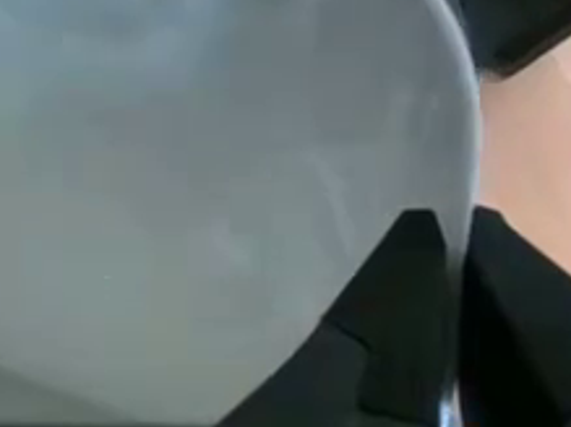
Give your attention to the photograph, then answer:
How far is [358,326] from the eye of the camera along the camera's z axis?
2.99 inches

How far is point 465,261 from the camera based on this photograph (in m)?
0.09

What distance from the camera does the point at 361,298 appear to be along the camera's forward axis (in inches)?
3.24

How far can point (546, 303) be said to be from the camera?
0.260ft

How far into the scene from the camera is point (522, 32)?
0.38 meters

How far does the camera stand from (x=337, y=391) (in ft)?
0.21

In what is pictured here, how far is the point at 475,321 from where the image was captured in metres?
0.08

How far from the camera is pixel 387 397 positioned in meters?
0.07

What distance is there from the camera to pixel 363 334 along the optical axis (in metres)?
0.07
